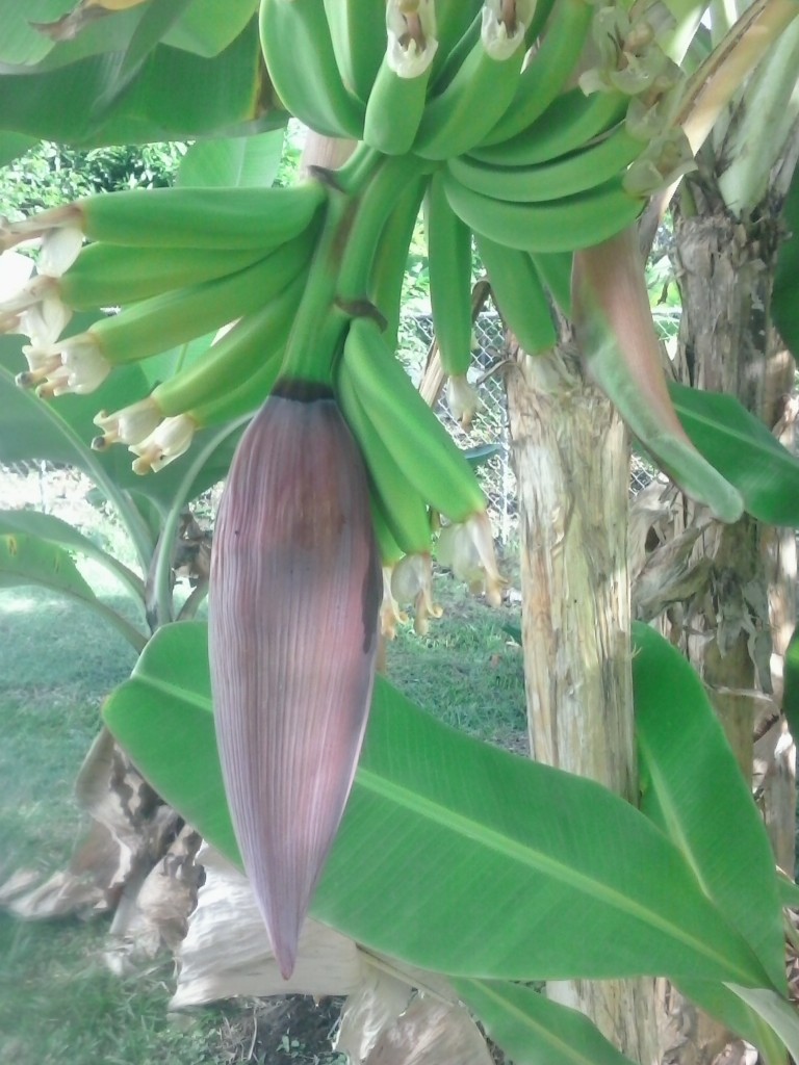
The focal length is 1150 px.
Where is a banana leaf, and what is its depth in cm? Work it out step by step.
Location: (456, 841)
Endpoints: (109, 703), (765, 975)
Span in the image = sqrt((765 - 109)^2 + (975 - 703)^2) = 710 px
Actual span ≈ 51.6 cm
Distance = focal length * actual span / span in the image = 1150 * 51.6 / 710 = 83.6 cm
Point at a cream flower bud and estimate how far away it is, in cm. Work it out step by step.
Location: (472, 556)
Endpoints: (457, 525), (496, 605)
Span in the image = sqrt((496 - 457)^2 + (605 - 525)^2) = 89 px
Actual span ≈ 4.2 cm
Distance = focal length * actual span / span in the image = 1150 * 4.2 / 89 = 54.3 cm
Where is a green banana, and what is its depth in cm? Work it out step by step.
Location: (195, 308)
Endpoints: (65, 344), (310, 255)
Span in the image = sqrt((310 - 65)^2 + (344 - 255)^2) = 261 px
Actual span ≈ 12.9 cm
Distance = focal length * actual span / span in the image = 1150 * 12.9 / 261 = 56.8 cm
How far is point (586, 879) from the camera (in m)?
0.83
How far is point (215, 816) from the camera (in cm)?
83.6
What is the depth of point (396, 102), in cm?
51.9
